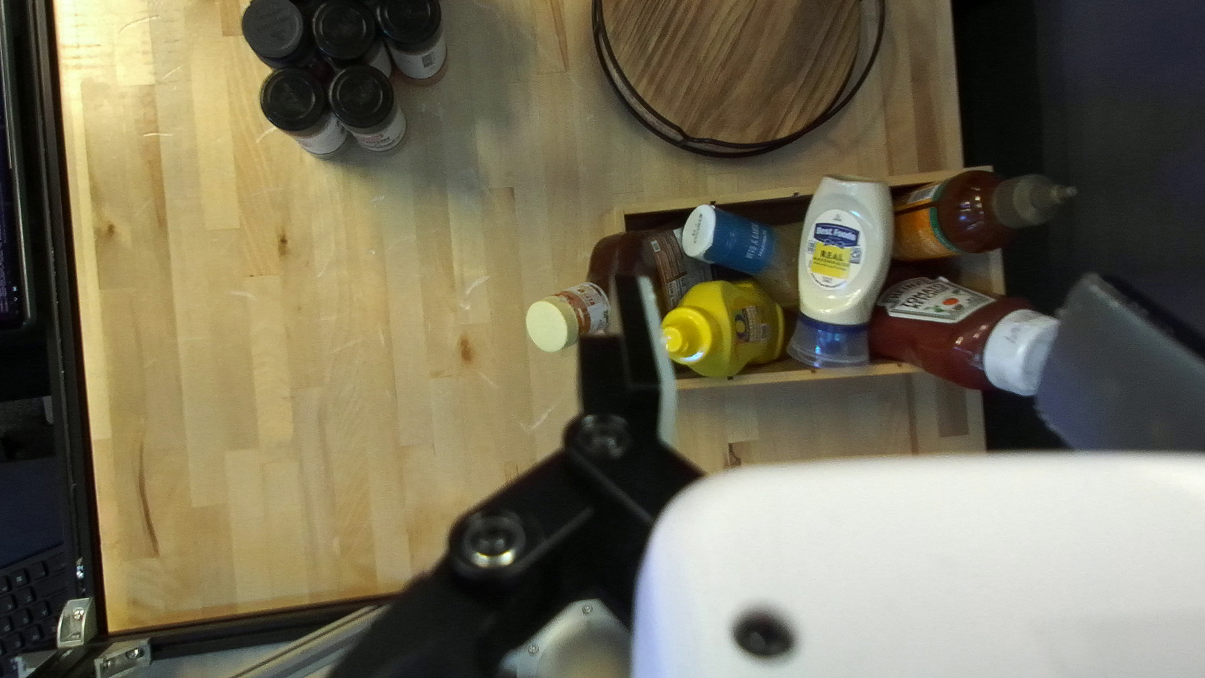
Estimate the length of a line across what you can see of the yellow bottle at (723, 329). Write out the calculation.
Actual size ≈ 7.0 cm
Opposite edges: (706, 282), (739, 371)
Size in pixels = sqrt((739 - 706)^2 + (371 - 282)^2) = 95 px
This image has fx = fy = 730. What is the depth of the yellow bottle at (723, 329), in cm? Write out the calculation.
Distance = focal length * actual size / size in pixels = 730 * 7.0 / 95 = 53.8 cm
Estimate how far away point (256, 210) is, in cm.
60.1
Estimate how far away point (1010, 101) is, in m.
0.817
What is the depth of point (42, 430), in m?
1.409
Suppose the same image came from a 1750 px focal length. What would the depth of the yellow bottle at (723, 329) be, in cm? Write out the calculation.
Distance = focal length * actual size / size in pixels = 1750 * 7.0 / 95 = 128.9 cm
